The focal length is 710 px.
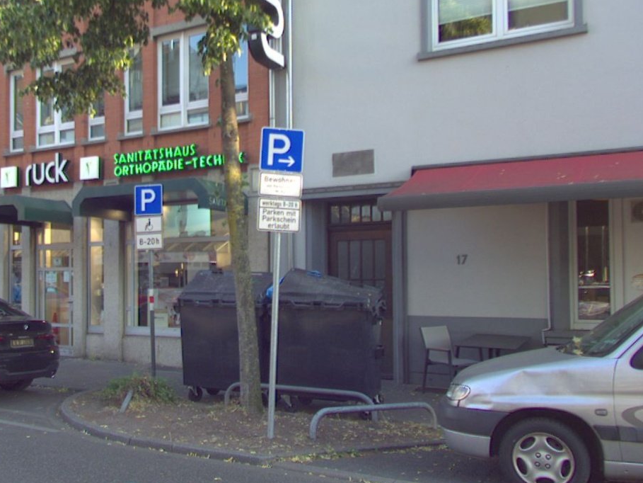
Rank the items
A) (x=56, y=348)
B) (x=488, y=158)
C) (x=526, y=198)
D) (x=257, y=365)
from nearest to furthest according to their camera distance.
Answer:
(x=257, y=365) < (x=526, y=198) < (x=56, y=348) < (x=488, y=158)

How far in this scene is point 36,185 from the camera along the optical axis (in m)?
13.1

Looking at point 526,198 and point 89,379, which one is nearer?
point 526,198

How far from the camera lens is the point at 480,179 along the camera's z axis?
9.26 m

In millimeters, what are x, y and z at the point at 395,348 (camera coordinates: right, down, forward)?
(983, 1464, 10313)

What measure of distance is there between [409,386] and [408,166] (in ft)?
9.95

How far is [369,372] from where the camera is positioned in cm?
805

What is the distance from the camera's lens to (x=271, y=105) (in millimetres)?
11394

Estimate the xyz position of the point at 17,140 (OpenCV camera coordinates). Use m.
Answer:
(-6.34, -2.09, 13.97)

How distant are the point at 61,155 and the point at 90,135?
697mm

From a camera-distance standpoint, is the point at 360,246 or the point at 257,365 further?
the point at 360,246

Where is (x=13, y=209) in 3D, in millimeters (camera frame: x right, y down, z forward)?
(-5703, -603, 12389)

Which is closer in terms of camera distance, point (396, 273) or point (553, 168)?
point (553, 168)

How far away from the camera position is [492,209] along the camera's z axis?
33.5 ft

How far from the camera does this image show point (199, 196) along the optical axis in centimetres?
1026

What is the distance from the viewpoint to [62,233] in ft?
49.7

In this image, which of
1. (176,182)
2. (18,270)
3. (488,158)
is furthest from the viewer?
(18,270)

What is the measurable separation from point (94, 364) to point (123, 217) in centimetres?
264

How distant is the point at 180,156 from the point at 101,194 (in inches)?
60.0

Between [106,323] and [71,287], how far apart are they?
48.9 inches

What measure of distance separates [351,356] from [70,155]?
7.62m

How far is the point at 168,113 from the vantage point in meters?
12.3

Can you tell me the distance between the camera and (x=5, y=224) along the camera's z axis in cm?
1236
